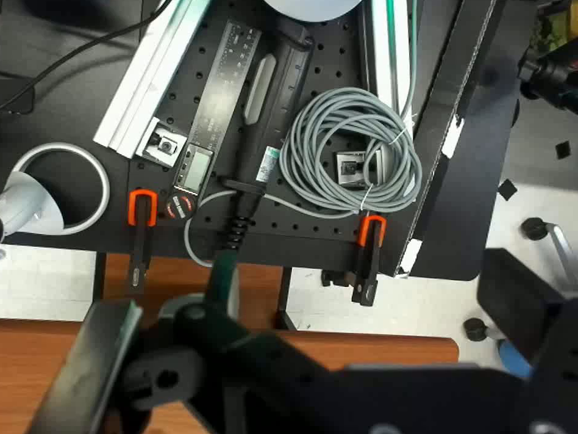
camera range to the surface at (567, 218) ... 1.765 meters
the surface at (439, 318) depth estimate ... 1.614 meters
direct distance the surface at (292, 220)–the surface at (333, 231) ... 0.055 meters
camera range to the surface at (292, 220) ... 0.534 meters
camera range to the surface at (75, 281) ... 1.209 meters
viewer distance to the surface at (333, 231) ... 0.551 meters
